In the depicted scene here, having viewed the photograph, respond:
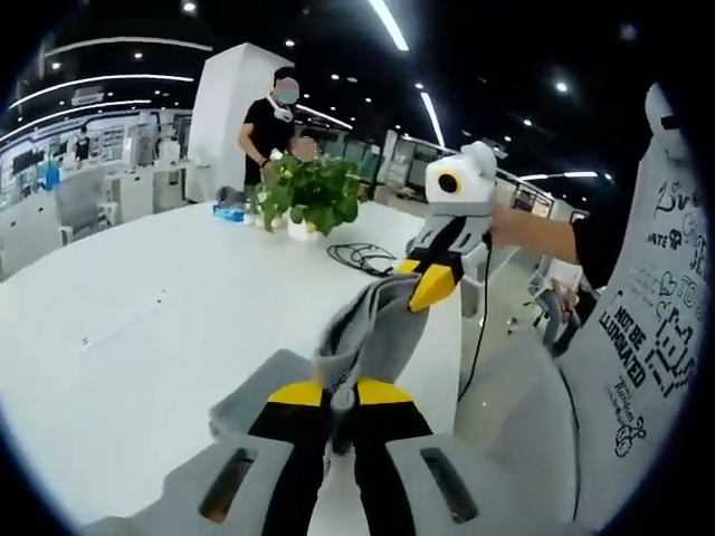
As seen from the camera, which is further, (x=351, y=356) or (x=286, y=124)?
(x=286, y=124)

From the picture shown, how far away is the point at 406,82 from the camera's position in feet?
9.727

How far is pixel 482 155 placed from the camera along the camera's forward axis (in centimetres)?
21.2

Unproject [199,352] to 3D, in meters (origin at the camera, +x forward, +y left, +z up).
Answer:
(0.316, 0.246, -0.131)

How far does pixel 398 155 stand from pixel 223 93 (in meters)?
5.056

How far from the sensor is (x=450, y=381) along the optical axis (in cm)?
39.3

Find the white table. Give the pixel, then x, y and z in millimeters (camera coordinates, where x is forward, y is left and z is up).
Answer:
[145,290], at (382, 454, -42)

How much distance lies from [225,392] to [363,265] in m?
0.549

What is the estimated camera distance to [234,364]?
32.1cm

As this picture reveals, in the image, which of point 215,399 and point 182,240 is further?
point 182,240

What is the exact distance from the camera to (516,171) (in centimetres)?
482.8

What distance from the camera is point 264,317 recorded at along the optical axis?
0.437 metres

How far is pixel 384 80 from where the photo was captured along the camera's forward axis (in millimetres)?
3112

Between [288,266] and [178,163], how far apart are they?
2.716 metres

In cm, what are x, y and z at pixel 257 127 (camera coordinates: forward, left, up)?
(125.6, 60.1, 94.4)

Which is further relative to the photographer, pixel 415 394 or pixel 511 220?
pixel 415 394

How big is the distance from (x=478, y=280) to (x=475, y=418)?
3.419 ft

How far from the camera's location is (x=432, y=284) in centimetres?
19.9
